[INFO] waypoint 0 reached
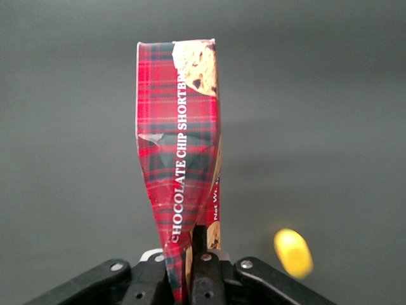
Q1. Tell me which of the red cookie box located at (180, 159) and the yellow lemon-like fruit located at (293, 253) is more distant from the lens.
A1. the yellow lemon-like fruit

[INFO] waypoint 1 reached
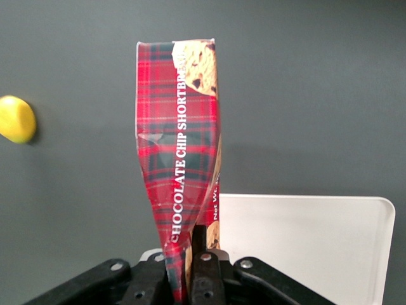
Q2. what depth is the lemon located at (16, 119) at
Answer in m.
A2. 0.439 meters

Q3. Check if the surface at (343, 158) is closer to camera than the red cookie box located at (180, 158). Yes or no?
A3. no

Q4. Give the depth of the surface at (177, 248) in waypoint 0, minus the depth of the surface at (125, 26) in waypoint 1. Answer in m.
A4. -0.339 meters

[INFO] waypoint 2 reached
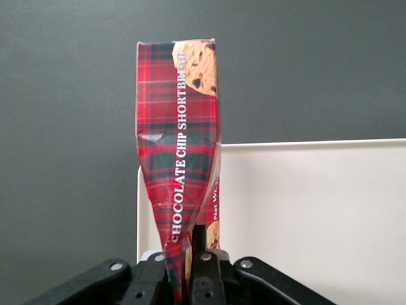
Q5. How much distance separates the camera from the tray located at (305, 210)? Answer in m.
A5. 0.275 meters

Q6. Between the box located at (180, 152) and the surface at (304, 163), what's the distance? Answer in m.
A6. 0.223 meters

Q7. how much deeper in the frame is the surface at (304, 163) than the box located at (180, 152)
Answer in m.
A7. 0.186 meters

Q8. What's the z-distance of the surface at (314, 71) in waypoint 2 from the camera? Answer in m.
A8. 0.292 meters

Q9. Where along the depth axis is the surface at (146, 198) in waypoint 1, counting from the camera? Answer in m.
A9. 0.502 meters

